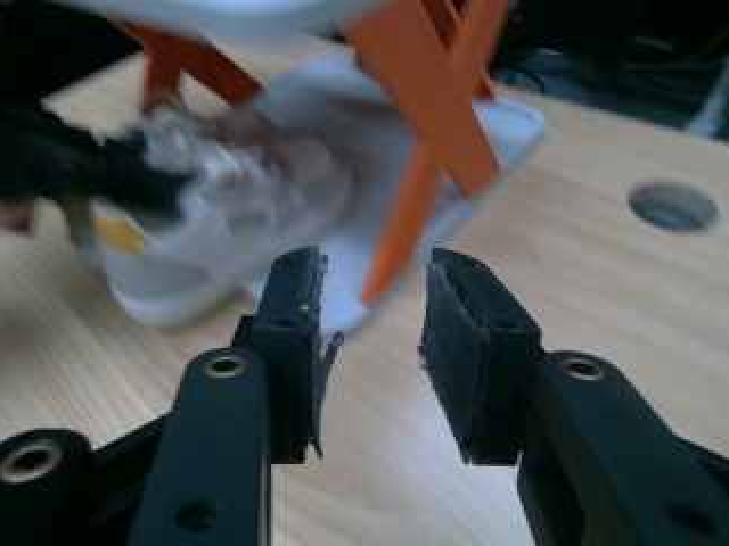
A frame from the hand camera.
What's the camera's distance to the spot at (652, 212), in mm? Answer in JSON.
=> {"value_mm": 316}
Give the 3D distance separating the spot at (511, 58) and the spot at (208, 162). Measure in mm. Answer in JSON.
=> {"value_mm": 1679}
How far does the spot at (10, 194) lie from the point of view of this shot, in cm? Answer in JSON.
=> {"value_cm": 19.9}
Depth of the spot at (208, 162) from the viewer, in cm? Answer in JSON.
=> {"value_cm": 24.9}
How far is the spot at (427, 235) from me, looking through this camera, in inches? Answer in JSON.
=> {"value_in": 11.8}
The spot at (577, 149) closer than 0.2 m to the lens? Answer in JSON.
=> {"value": false}
